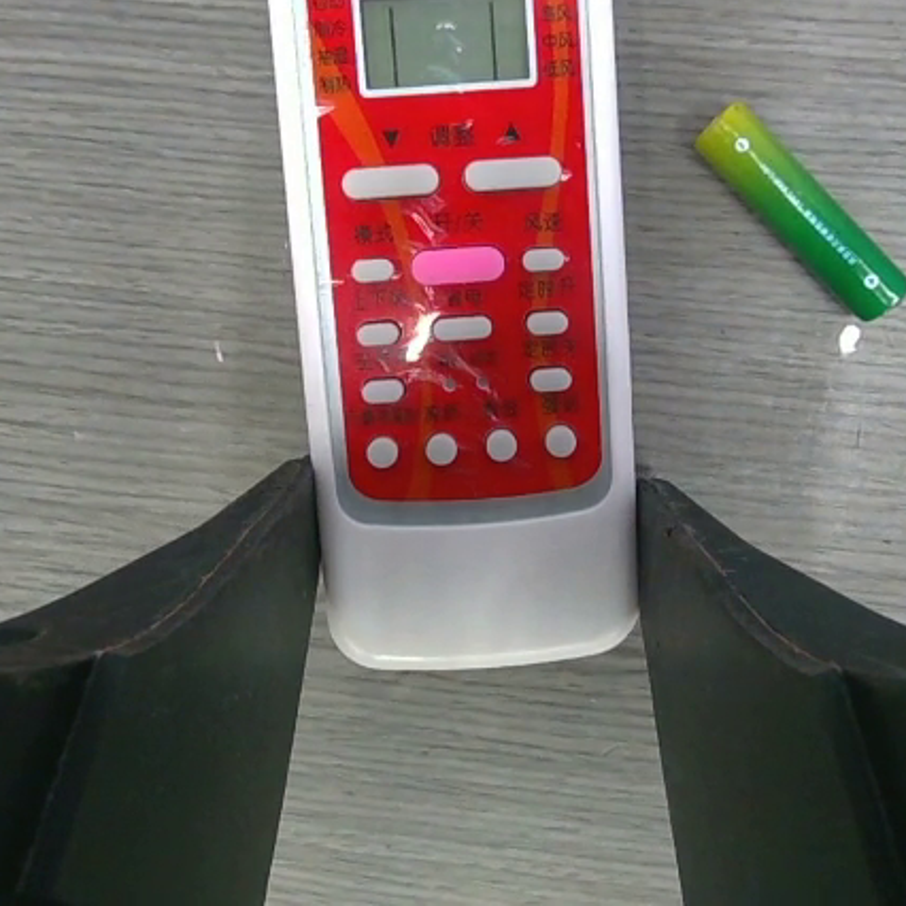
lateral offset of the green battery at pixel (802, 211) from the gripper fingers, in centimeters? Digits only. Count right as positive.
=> 5.3
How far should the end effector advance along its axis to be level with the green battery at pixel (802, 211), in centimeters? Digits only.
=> 2.7
